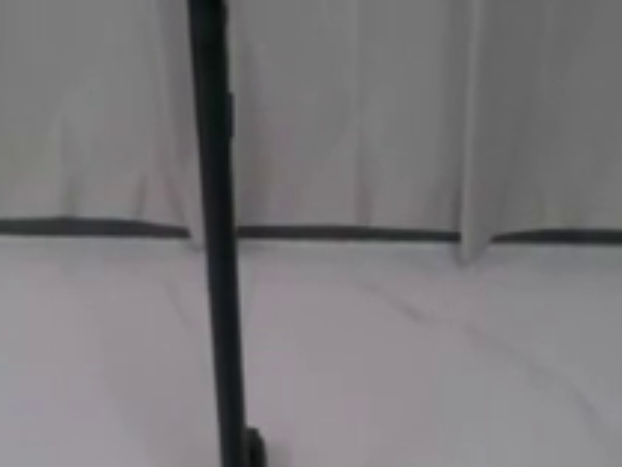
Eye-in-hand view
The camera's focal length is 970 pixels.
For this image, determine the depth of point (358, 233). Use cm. 155.2 cm.
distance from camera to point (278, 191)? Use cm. 151.9 cm.
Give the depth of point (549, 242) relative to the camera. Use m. 1.549 m.
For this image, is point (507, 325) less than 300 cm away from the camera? Yes.
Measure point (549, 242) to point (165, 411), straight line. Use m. 0.686 m.
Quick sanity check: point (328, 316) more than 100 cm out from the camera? Yes.
